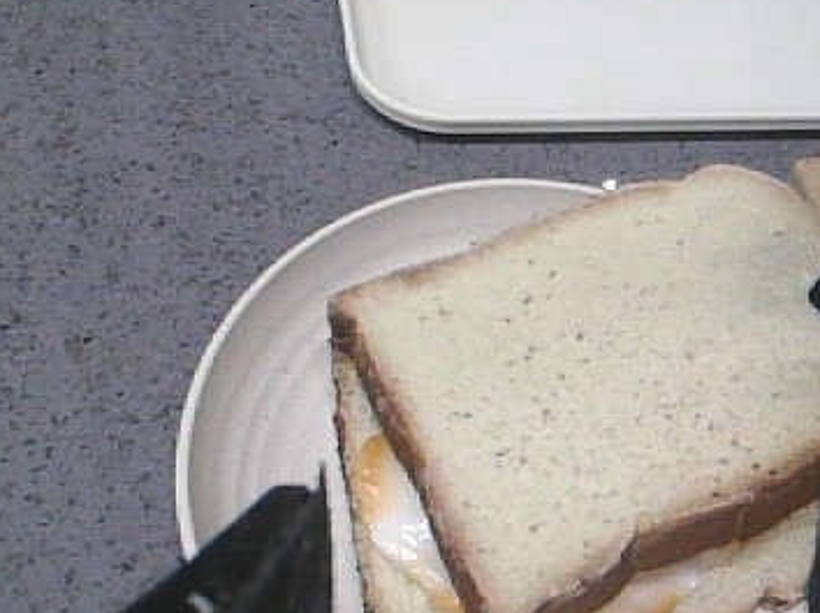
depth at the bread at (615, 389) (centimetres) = 29.0
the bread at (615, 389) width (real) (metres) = 0.117
